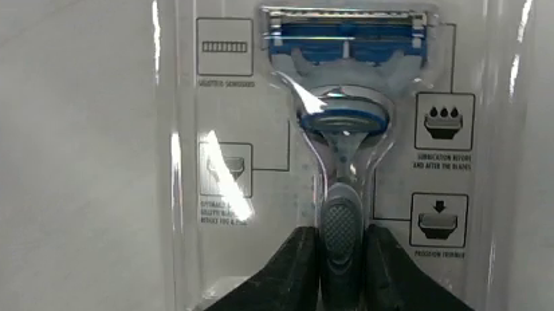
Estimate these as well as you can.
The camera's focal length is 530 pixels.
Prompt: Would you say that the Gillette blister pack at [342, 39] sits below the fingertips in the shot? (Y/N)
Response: N

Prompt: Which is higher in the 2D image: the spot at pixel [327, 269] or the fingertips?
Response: the fingertips

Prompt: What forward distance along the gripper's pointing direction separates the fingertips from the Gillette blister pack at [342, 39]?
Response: 3.0 cm

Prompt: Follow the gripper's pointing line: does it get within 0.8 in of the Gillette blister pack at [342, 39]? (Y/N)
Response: N

